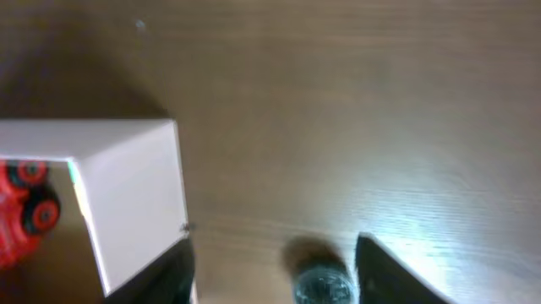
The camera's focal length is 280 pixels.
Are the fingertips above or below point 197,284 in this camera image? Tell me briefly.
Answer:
In the camera image, the fingertips are above point 197,284.
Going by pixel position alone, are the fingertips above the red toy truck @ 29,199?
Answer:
No.
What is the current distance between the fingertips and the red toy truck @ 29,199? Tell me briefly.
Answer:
Roughly 23.5 centimeters.
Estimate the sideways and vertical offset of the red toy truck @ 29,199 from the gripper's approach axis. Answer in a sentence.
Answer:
Move 19.7 centimeters left and 5.8 centimeters down.
